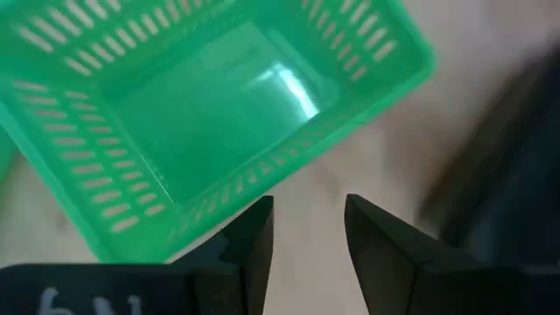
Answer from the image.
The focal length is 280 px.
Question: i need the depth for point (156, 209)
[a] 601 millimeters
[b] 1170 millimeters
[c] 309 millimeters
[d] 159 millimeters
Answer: d

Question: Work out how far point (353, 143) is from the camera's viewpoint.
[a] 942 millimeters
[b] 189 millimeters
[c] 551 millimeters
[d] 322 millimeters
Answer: b

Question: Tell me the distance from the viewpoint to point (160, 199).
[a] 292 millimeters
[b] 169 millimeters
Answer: b

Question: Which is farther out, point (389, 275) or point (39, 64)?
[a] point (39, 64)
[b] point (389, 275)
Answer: a

